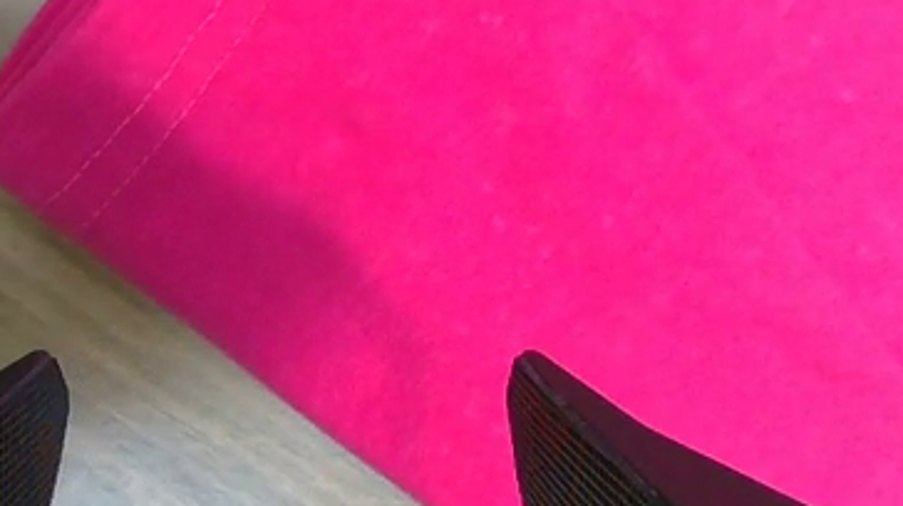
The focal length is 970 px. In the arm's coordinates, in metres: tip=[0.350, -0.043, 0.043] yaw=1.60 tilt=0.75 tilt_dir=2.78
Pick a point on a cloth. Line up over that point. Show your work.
Cloth: pixel (616, 11)
Going straight down, the gripper lands at: (235, 335)
Offset right in the image ~ 0.076 m
Offset up in the image ~ 0.057 m
Image right, in the arm's axes = (cos(yaw), sin(yaw)) = (cos(1.60), sin(1.60)) = (-0.029, 1.000)
Image up, in the arm's axes = (-sin(yaw), cos(yaw)) = (-1.000, -0.029)
Move = offset right * image right + offset up * image up = 0.076 * (-0.029, 1.000) + 0.057 * (-1.000, -0.029) = (-0.059, 0.074) m
Goal = tip + move = (0.350, -0.043) + (-0.059, 0.074) = (0.291, 0.031) m
Length of the move = sqrt((-0.059)**2 + 0.074**2) = 0.095 m
Lined up before moving (within 0.02 m)? 0.095 >= 0.02, so no
